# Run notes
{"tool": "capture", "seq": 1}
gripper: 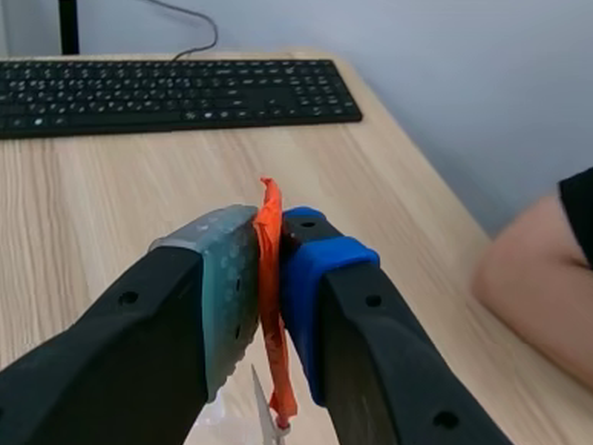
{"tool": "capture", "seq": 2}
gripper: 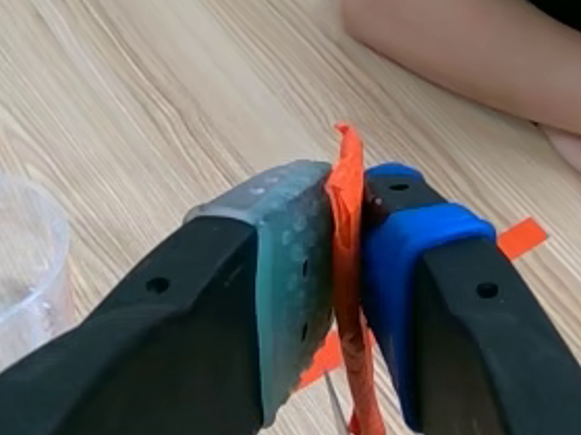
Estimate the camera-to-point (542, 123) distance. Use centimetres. 56 centimetres
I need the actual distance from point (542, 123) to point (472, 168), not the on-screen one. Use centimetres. 6 centimetres
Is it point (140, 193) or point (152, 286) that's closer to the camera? Point (152, 286)
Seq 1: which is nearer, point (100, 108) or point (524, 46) Point (100, 108)
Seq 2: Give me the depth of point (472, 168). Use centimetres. 57 centimetres
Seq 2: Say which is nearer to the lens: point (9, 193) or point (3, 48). Point (9, 193)
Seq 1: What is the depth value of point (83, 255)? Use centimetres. 51 centimetres
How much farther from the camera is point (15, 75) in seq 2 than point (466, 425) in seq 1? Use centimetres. 53 centimetres
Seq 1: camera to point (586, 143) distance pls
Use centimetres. 80 centimetres
